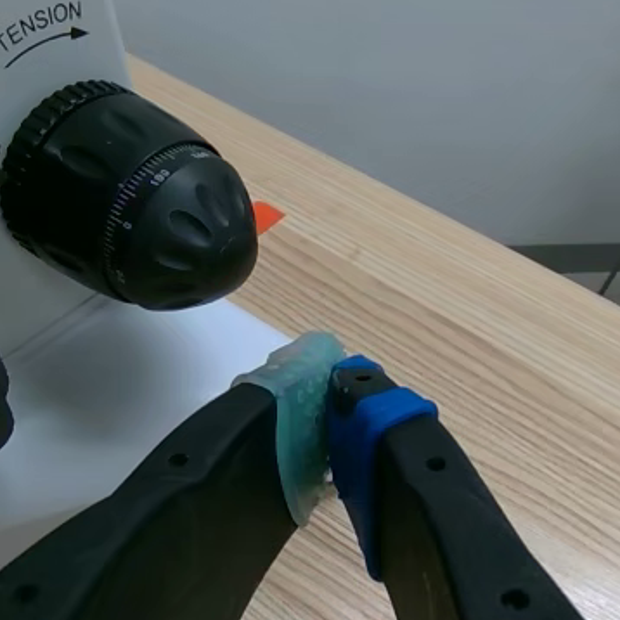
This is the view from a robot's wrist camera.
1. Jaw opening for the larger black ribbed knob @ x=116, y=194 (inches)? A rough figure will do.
That'd be about 3in.
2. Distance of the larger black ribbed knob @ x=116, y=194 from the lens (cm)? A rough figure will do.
17cm or so.
